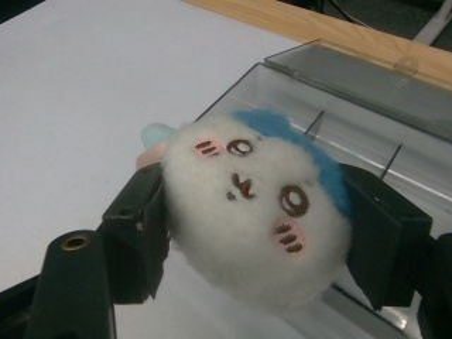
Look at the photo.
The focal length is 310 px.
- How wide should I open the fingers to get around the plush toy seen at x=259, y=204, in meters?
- 0.045 meters
